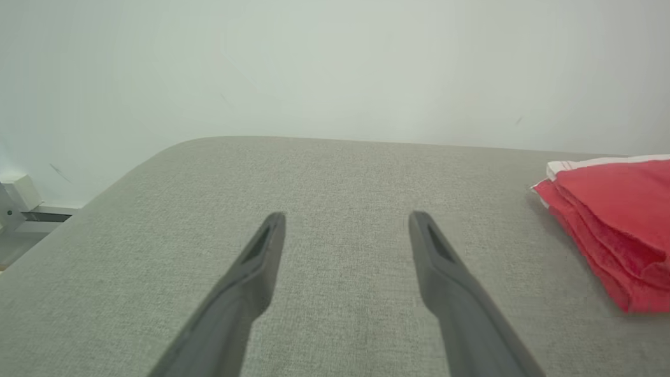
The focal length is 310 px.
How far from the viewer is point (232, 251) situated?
0.839ft

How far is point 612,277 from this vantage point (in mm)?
199

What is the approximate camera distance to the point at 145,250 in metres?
0.263

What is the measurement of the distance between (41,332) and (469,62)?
0.655 m

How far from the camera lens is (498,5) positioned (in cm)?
51.4

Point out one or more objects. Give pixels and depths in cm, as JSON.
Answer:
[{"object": "garment", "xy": [648, 225], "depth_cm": 20.1}]

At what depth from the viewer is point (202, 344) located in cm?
6.2

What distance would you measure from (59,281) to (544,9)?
0.730 m

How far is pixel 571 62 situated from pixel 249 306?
68.6cm

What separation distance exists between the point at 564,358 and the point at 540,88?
0.539 meters

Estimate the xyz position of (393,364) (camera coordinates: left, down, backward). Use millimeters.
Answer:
(-36, 107, -178)

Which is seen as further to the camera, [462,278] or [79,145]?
[79,145]

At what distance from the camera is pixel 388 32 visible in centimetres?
55.0

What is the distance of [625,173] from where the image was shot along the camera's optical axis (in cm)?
25.7

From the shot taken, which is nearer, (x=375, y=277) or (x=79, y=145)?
(x=375, y=277)

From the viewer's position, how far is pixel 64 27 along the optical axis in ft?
1.972

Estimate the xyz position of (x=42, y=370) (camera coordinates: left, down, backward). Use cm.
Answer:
(18.0, 11.1, -17.4)

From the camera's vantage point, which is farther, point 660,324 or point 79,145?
point 79,145
